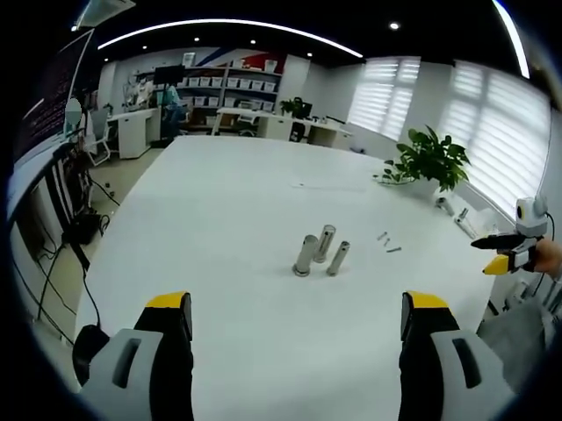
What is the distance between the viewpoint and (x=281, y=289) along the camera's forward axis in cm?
24.2

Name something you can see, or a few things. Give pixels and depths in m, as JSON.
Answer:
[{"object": "metal pins", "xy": [322, 249], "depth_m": 0.291}]

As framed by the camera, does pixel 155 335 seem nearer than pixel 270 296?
Yes

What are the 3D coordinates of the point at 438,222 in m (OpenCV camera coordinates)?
(0.585, 0.032, 0.588)

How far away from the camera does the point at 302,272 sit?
26.9 centimetres

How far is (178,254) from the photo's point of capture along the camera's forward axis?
24.2 cm

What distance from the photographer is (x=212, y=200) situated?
0.380 meters

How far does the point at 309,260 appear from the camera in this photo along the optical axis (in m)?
0.259

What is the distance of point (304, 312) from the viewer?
218 millimetres

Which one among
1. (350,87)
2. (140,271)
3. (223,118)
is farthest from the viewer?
(223,118)

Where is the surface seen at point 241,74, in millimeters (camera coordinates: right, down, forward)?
(-1283, -3395, 3475)

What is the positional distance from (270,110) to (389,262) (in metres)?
4.844

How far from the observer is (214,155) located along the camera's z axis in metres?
0.611

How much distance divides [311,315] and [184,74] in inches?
202.80

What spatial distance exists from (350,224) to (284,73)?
4986 millimetres

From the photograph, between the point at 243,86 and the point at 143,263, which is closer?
the point at 143,263

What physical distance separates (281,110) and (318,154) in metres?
2.561

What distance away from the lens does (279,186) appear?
1.661 feet
